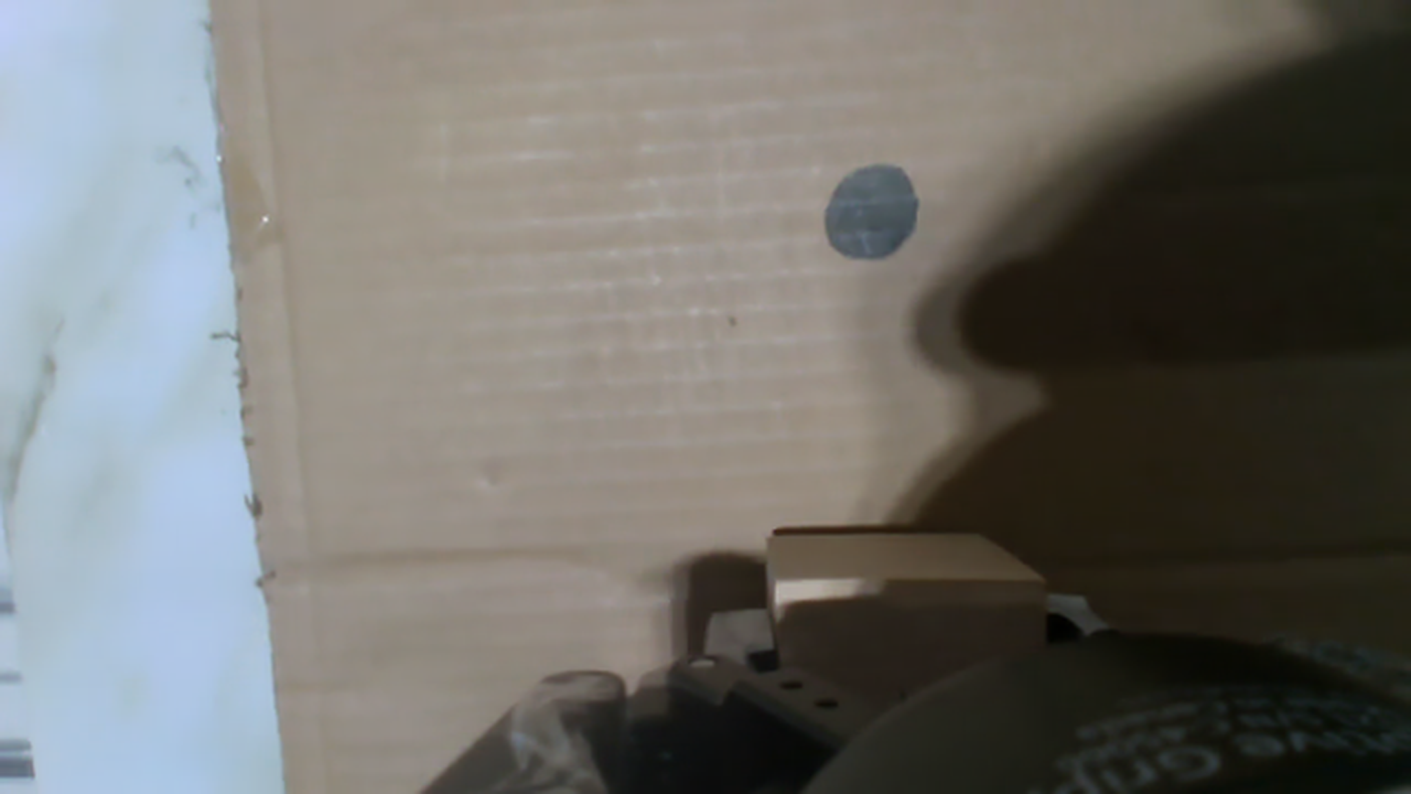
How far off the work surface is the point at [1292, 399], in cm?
0.0 centimeters
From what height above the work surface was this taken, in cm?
24.1 centimeters
